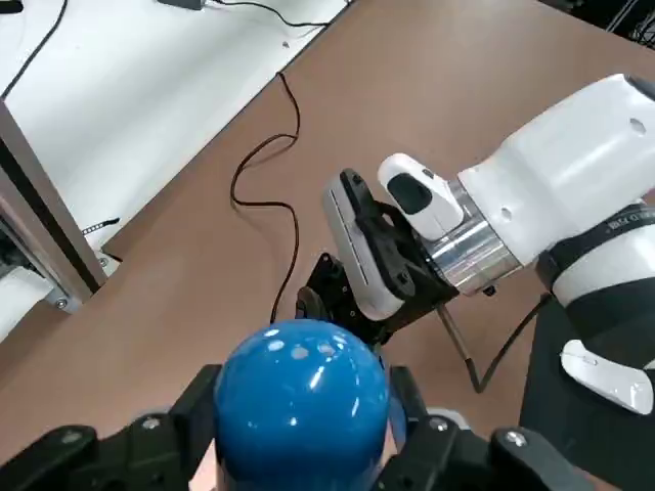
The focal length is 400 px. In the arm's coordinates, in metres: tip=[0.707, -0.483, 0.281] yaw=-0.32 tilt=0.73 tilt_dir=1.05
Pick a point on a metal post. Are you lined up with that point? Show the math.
Metal post: pixel (39, 222)
Spot straight below the gripper: (308, 379)
Offset right in the picture ≈ -0.209 m
Offset up in the picture ≈ 0.149 m
Picture right, in the arm's axes = (cos(yaw), sin(yaw)) = (cos(-0.32), sin(-0.32)) = (0.949, -0.315)
Picture up, in the arm's axes = (-sin(yaw), cos(yaw)) = (0.315, 0.949)
Move = offset right × picture right + offset up × picture up = -0.209 × (0.949, -0.315) + 0.149 × (0.315, 0.949) = (-0.151, 0.207) m
New position = tip + move = (0.707, -0.483) + (-0.151, 0.207) = (0.556, -0.276) m
Distance to move = √((-0.151)² + 0.207²) = 0.256 m
Lined up (within 0.02 m)? 0.256 ≥ 0.02, so no
